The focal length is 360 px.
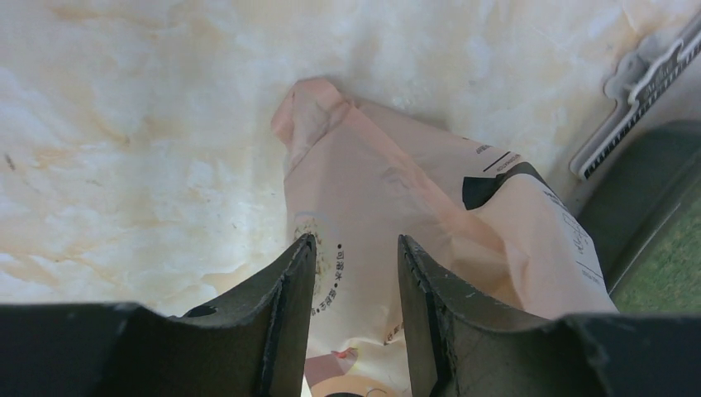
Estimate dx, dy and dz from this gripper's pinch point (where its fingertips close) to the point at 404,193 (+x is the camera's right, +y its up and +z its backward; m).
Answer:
(0.023, 0.021, -0.020)

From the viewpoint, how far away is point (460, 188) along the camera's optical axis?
17.8 cm

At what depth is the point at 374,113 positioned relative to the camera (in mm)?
203

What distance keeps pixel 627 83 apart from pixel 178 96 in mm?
290

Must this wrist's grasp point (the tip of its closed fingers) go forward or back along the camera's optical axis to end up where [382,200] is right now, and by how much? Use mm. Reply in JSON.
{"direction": "forward", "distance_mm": 21}

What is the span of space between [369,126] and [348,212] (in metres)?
0.047

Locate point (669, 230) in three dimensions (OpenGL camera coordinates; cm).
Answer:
(19.1, -1.9, -21.6)

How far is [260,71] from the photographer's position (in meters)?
0.191

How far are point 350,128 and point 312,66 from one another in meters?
0.045

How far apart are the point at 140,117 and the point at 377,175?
128 mm

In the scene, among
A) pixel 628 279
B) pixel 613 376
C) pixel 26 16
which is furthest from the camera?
pixel 628 279

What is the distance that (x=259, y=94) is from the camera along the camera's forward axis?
19.5 centimetres

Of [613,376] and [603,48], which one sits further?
[603,48]

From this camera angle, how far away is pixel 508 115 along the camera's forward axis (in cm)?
23.7

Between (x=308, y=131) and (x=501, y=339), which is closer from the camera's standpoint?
(x=501, y=339)

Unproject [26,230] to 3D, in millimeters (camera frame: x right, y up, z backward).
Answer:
(-182, -18, -195)

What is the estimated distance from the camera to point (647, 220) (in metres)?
0.223

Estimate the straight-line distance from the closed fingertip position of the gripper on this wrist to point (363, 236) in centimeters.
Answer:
2.1

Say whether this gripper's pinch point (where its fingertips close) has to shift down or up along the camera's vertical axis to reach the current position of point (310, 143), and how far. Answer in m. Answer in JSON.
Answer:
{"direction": "up", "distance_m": 0.049}

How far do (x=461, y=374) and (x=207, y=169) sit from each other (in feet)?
0.599

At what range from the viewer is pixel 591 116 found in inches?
9.96

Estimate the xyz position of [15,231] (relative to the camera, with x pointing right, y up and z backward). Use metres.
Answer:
(-0.187, -0.018, -0.193)

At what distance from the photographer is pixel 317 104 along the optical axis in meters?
0.189

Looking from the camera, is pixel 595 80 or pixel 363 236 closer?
pixel 363 236

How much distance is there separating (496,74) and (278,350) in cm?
21.1

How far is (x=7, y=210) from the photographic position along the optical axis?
0.188 m

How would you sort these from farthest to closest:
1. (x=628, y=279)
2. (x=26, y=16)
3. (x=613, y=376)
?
(x=628, y=279) > (x=26, y=16) > (x=613, y=376)
